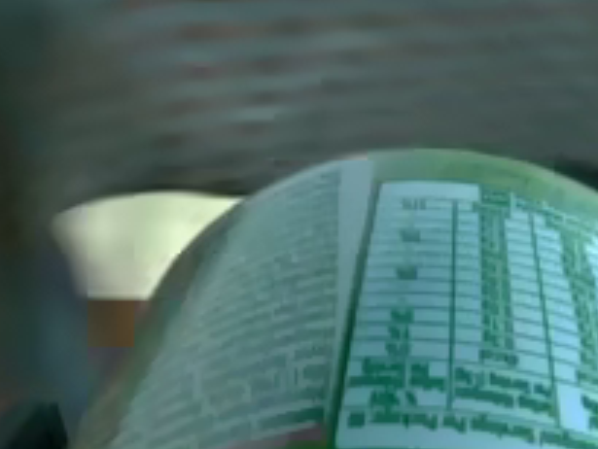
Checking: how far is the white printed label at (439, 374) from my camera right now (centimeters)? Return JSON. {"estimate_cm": 6.5}
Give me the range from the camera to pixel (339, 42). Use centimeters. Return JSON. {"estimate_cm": 37.7}
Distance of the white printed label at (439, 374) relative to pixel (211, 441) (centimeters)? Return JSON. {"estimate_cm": 1.6}
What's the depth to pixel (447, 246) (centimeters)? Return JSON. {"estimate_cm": 7.7}
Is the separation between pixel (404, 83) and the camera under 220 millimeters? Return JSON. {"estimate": false}
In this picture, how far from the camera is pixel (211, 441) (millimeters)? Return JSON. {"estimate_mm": 65}
